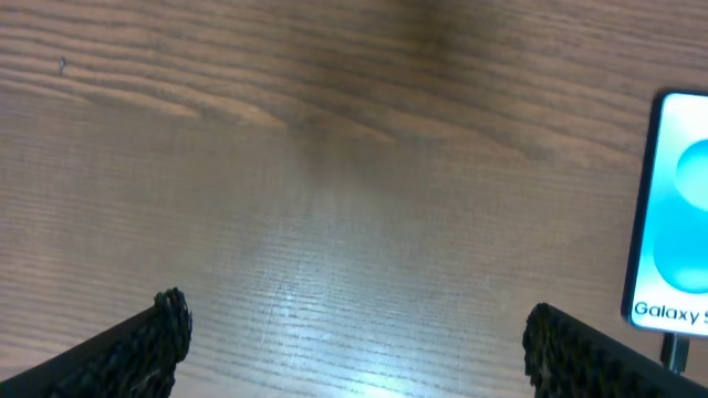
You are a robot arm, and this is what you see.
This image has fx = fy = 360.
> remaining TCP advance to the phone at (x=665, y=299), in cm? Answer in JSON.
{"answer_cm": 11.5}
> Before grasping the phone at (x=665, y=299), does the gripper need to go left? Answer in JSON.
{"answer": false}
